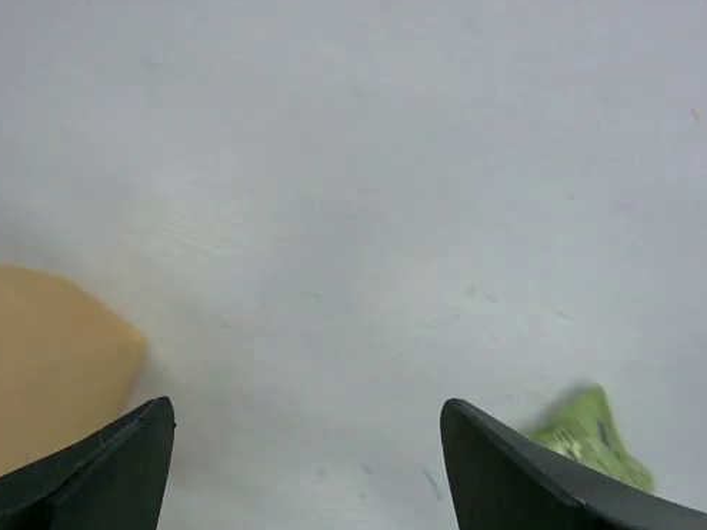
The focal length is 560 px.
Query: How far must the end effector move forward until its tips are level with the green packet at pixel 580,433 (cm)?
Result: Approximately 11.0 centimeters.
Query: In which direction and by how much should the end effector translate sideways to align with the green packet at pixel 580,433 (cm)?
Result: Right: 17.9 centimeters.
